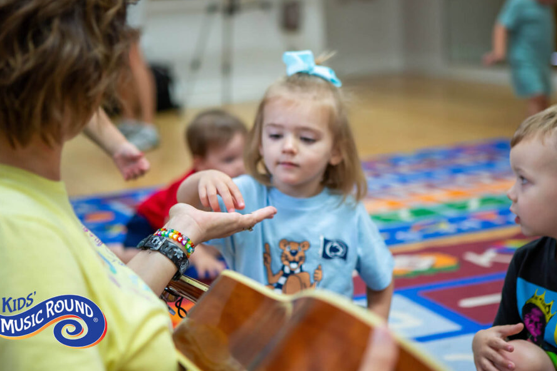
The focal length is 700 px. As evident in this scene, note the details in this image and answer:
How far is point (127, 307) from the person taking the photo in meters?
0.73

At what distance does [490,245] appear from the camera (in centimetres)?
237

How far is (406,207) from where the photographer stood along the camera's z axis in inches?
116

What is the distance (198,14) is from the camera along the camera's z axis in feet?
21.2

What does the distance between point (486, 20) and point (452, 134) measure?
3506mm

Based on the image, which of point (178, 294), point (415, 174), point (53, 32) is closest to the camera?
point (53, 32)

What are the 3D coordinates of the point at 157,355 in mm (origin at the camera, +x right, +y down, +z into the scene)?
(-127, 180, 736)

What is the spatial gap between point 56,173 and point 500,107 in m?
5.07

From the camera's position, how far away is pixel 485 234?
2.50m

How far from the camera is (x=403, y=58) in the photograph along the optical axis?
8.70m

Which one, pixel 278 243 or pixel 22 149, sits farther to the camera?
pixel 278 243

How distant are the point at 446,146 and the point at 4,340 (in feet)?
12.1

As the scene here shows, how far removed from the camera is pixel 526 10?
427cm

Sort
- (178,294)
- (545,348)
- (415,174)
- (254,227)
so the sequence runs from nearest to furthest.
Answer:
1. (178,294)
2. (545,348)
3. (254,227)
4. (415,174)

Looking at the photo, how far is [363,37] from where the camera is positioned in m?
8.57

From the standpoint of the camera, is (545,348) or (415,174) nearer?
(545,348)

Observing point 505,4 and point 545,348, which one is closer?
point 545,348

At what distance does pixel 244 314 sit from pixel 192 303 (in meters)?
0.19

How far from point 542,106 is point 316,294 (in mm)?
3878

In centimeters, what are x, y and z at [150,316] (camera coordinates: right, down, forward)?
(-14, 14, 74)

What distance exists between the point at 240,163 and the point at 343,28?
6551mm

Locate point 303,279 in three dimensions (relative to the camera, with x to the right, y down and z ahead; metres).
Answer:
(0.05, 0.20, 1.47)

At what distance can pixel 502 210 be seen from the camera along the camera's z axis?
2.78 m
